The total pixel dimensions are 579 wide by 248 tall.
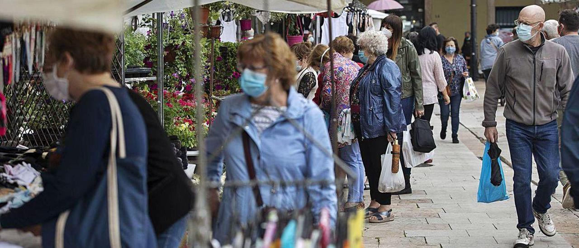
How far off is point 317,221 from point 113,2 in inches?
62.2

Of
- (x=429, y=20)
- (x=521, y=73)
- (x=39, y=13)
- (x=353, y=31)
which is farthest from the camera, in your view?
(x=429, y=20)

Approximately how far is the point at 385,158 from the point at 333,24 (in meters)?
12.8

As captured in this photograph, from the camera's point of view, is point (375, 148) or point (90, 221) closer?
point (90, 221)

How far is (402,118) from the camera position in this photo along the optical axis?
44.5ft

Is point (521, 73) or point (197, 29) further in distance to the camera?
point (521, 73)

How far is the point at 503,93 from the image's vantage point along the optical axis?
12.4 meters

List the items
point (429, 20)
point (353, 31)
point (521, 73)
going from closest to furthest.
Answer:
point (521, 73) → point (353, 31) → point (429, 20)

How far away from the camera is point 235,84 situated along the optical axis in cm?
2175

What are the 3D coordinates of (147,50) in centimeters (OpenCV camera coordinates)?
(-164, -85, 1733)

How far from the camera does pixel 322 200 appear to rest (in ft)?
21.2

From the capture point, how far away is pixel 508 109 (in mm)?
11852

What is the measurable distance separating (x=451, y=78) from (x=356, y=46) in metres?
5.21

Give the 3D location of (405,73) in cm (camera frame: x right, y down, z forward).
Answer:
(120, -52, 1552)

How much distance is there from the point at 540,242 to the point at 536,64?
171 centimetres

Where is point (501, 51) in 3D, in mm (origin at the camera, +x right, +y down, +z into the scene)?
(1668, -567, 11797)

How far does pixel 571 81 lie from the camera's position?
1182 cm

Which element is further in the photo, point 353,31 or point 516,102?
point 353,31

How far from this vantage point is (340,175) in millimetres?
13328

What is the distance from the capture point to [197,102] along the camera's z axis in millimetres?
5293

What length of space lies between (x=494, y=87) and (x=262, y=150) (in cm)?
576

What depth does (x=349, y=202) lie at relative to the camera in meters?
14.3

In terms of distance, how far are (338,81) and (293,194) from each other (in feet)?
25.1
